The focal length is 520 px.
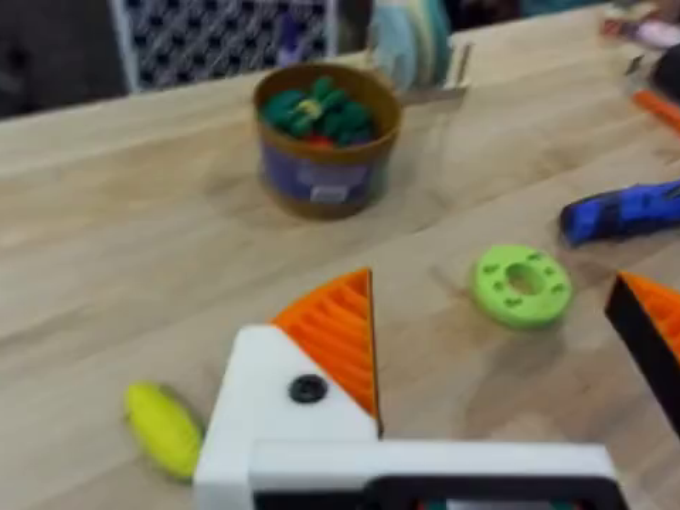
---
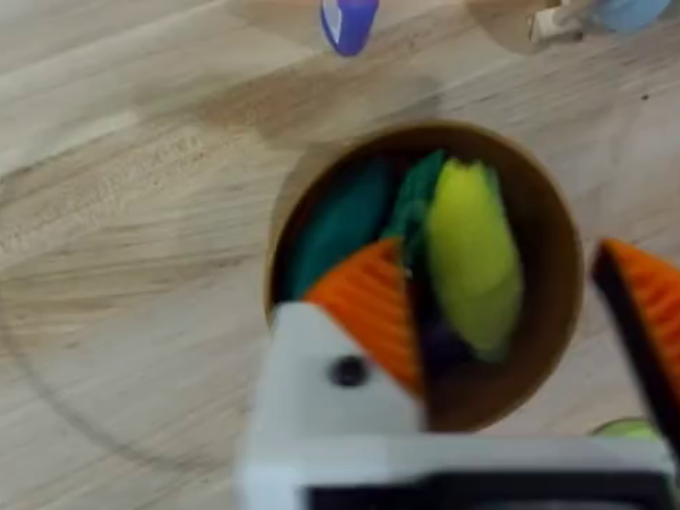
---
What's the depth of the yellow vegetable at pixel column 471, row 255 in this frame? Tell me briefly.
Close to 21.2 cm.
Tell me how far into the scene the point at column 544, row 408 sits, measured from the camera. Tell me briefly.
32.5 cm or so.
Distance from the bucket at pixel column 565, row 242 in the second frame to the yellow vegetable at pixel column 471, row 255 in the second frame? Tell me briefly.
Estimated: 5.4 cm.
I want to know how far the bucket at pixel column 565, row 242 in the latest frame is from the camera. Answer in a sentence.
The camera is 23.2 cm from the bucket at pixel column 565, row 242 in the latest frame.
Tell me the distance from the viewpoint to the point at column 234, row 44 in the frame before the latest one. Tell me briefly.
About 161.5 cm from the camera.
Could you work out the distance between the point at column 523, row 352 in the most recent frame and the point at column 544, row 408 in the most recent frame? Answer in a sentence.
It's about 10.1 cm.
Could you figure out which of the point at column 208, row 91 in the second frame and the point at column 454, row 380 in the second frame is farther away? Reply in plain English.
Looks like the point at column 208, row 91 in the second frame.
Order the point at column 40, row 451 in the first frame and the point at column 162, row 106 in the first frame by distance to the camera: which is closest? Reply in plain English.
Looks like the point at column 40, row 451 in the first frame.
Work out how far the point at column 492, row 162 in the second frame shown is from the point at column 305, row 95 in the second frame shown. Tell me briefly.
Somewhere around 13.1 cm.
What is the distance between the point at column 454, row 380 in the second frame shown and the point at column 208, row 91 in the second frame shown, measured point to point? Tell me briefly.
Best guess: 21.4 cm.
